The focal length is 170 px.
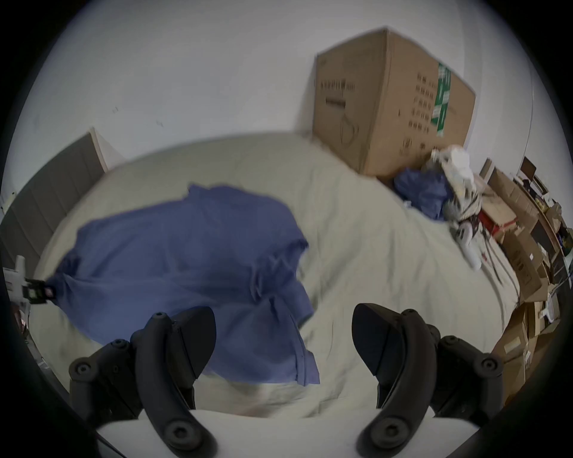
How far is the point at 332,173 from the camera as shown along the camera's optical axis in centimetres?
48.1

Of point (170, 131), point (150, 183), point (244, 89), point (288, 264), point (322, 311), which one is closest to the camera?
point (322, 311)

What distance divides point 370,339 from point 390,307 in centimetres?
17.6

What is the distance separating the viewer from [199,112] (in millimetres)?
726

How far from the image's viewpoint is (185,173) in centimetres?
48.9

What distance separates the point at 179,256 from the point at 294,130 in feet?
3.108

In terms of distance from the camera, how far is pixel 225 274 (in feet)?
0.778

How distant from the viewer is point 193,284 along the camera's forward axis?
22.1cm

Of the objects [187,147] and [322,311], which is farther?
[187,147]

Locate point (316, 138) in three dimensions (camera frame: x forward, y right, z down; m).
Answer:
(0.784, 0.153, -0.469)

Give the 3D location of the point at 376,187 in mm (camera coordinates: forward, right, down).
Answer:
(443, 263, -123)

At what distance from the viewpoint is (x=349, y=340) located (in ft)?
0.581

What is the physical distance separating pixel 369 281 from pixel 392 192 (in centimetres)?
32.5

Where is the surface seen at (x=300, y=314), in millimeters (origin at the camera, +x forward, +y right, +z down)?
(197, 17, 107)

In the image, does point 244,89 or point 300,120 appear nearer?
point 244,89

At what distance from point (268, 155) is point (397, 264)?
1.737ft

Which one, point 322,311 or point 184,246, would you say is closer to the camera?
point 322,311

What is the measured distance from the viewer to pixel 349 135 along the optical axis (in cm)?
51.5

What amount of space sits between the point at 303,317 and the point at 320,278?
67mm

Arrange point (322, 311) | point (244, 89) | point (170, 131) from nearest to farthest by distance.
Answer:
point (322, 311)
point (244, 89)
point (170, 131)

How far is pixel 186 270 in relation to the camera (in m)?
0.235

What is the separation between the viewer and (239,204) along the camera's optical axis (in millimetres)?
336

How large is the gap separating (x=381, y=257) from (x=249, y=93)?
97.8 centimetres
